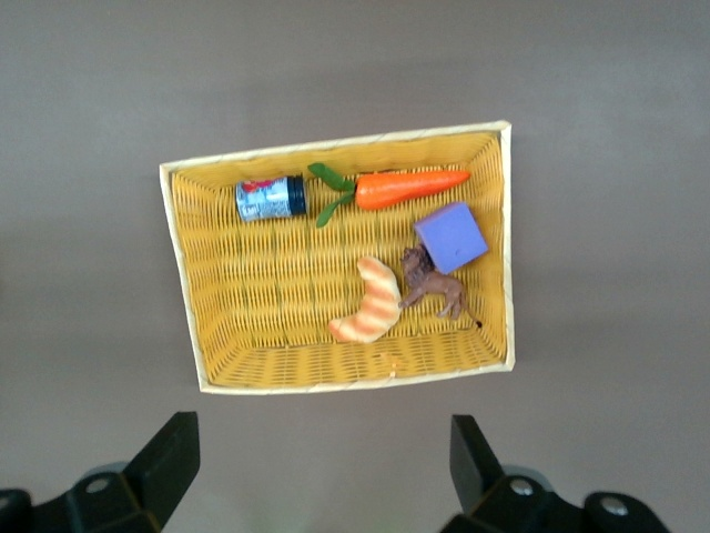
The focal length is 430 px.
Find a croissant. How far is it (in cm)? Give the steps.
Position in the image: (378, 313)
Opposite edges: (354, 340), (388, 268)
Apparent size = √((388 - 354)² + (340 - 268)²) = 80 px
Actual size ≈ 10.1 cm
Distance = focal length · actual size / apparent size = 430 · 10.1 / 80 = 54.3 cm
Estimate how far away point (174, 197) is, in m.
0.482
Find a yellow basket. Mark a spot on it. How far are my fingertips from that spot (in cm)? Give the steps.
Where the fingertips would meet: at (329, 424), depth ≈ 16.4 cm
Yellow basket: at (264, 282), depth ≈ 55.9 cm
Ahead = object depth - fingertip depth = 55.9 - 16.4 = 39.5 cm
Right of the fingertips ≈ -11.0 cm
Down from the fingertips ≈ -4.1 cm
Total distance = √(ahead² + right² + down²) = √(39.5² + (-11.0)² + (-4.1)²) = 41.2 cm
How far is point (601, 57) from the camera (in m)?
0.508
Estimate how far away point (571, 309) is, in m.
0.568
